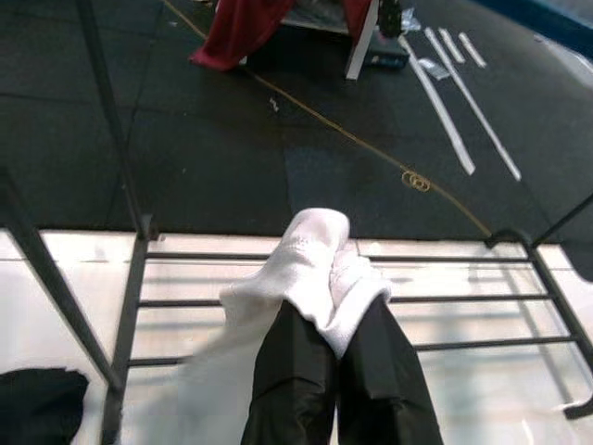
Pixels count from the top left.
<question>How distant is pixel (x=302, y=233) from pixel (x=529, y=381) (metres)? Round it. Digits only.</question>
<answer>1.03</answer>
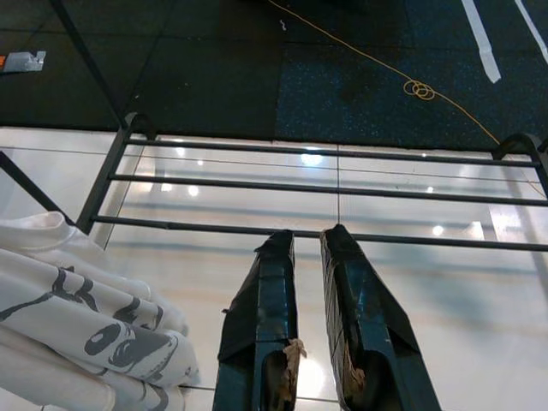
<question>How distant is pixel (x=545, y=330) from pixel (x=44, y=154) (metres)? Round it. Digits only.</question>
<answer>1.27</answer>
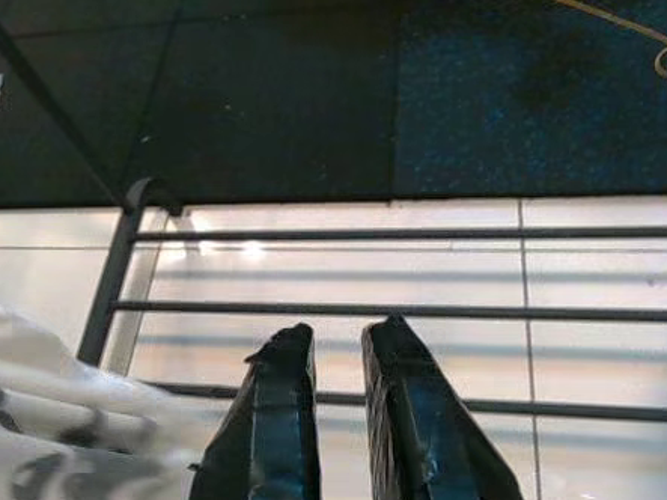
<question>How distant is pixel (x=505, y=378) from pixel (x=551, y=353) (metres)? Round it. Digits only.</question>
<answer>0.07</answer>
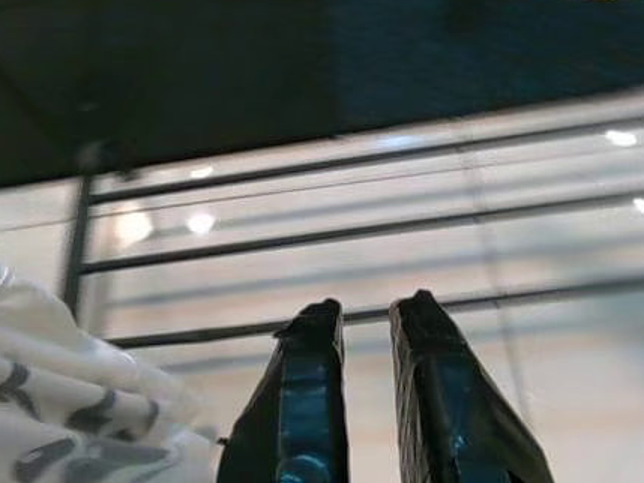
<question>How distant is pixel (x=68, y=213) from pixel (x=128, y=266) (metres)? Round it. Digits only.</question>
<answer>0.25</answer>
